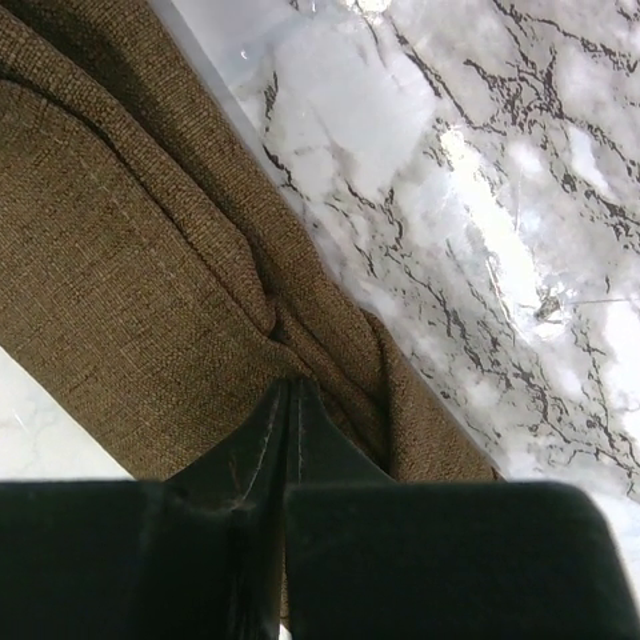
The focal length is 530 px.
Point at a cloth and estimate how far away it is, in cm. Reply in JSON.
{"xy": [71, 186], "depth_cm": 12.2}
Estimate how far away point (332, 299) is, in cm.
13.6
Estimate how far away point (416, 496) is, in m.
0.033
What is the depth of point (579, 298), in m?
0.141
